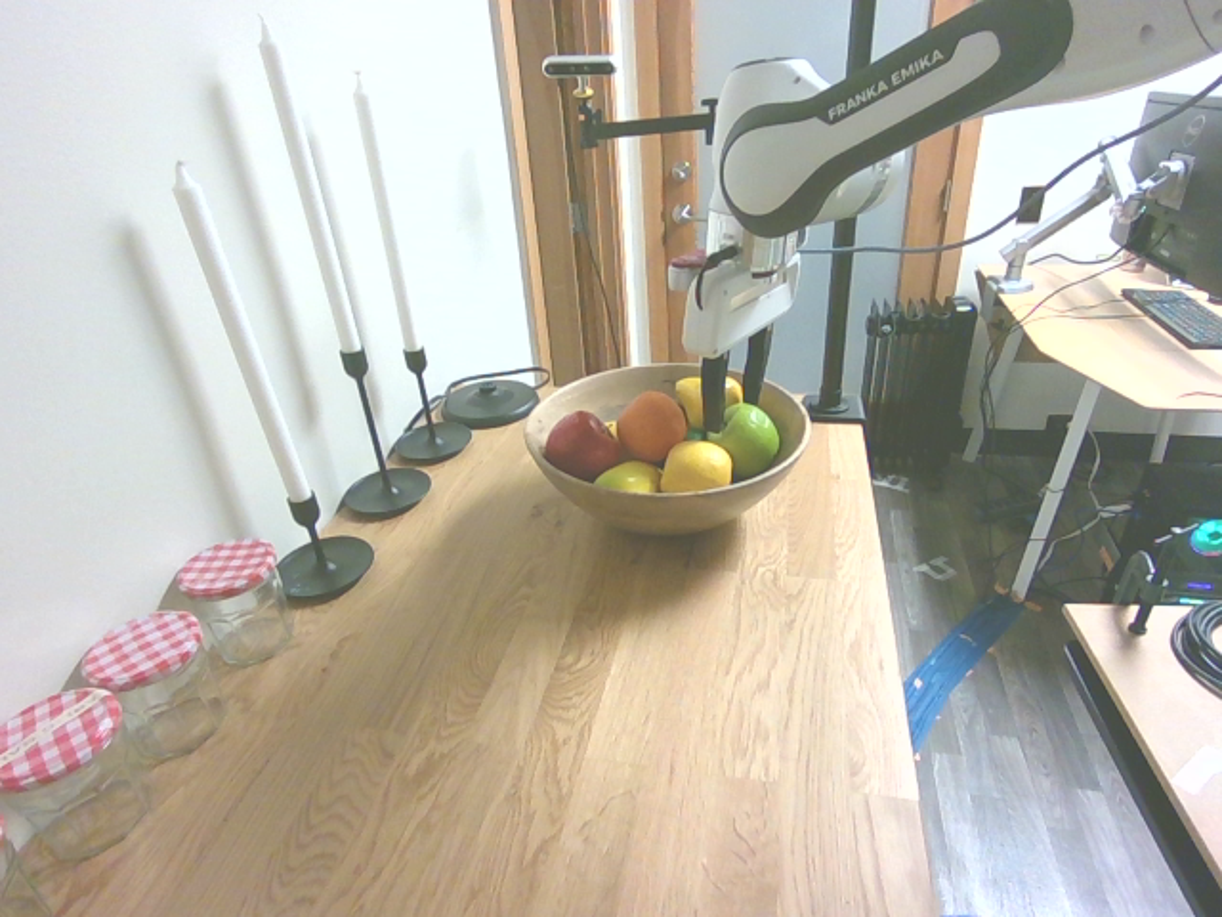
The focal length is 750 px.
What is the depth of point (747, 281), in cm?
72.6
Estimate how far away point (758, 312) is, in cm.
77.1
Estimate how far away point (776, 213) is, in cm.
57.3
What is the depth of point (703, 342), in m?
0.705
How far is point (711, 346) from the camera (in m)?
0.703
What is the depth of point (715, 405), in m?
0.784
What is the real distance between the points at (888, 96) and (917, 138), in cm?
3.4
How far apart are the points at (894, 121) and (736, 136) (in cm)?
12.0
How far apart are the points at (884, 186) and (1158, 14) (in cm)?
21.8
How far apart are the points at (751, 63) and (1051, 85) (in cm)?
25.8
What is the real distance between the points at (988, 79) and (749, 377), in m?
0.421
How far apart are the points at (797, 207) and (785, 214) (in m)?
0.011
